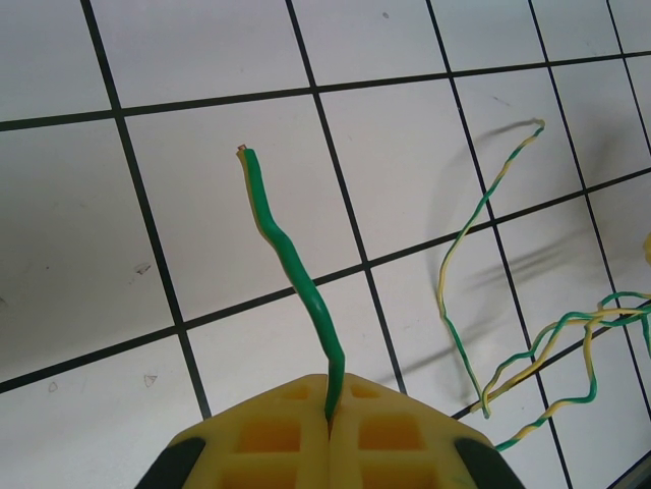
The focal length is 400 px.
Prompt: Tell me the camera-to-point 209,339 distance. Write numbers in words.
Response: eighteen centimetres

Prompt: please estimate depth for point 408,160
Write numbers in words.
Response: twenty-four centimetres

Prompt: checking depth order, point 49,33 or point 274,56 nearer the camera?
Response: point 49,33

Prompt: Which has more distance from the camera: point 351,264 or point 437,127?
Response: point 437,127

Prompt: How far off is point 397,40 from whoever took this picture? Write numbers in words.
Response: twenty-five centimetres

